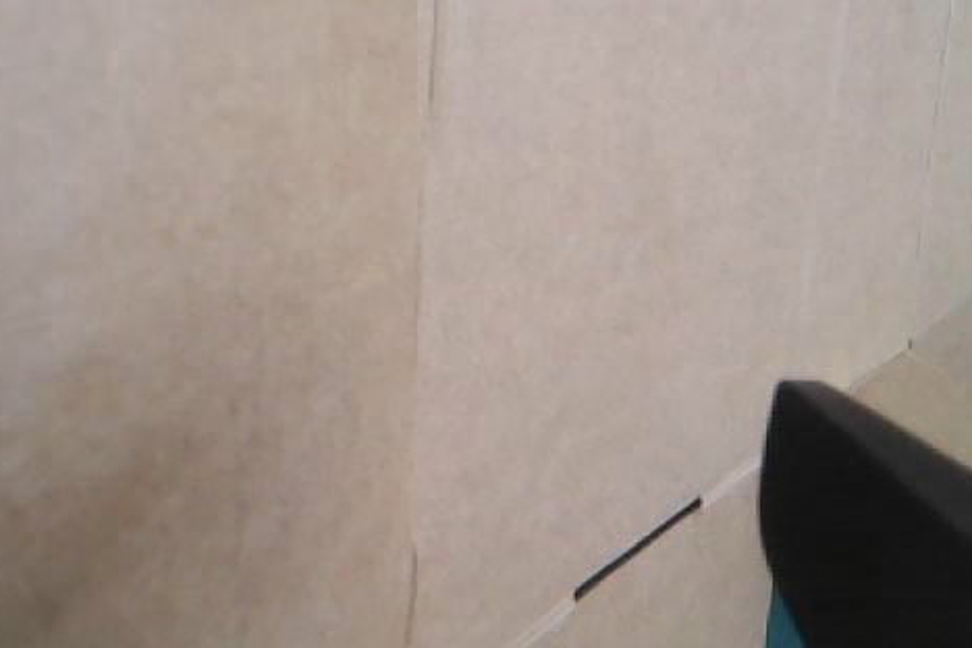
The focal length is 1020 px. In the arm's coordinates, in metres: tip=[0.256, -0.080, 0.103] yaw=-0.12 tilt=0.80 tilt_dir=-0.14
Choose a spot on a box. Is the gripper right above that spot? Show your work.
Box: pixel (241, 167)
Going straight down, the gripper lands at: (204, 364)
Error right in the image ≈ 0.011 m
Error up in the image ≈ 0.026 m
Image right, in the arm's axes = (cos(yaw), sin(yaw)) = (cos(-0.12), sin(-0.12)) = (0.993, -0.120)
Image up, in the arm's axes = (-sin(yaw), cos(yaw)) = (0.120, 0.993)
Move = error right · image right + error up · image up = 0.011 · (0.993, -0.120) + 0.026 · (0.120, 0.993) = (0.014, 0.024) m
Goal = tip + move = (0.256, -0.080) + (0.014, 0.024) = (0.270, -0.056) m
Length of the move = √(0.014² + 0.024²) = 0.028 m
Lined up (within 0.02 m)? 0.028 ≥ 0.02, so no
